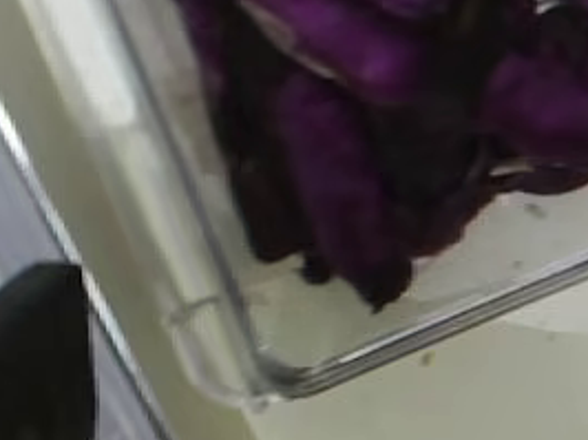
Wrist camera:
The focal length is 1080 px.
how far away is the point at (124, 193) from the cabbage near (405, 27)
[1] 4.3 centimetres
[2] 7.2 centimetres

[2]

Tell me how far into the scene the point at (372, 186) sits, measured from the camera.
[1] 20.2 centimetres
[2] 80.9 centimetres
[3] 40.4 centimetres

[1]

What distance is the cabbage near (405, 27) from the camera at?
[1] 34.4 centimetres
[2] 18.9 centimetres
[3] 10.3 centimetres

[2]

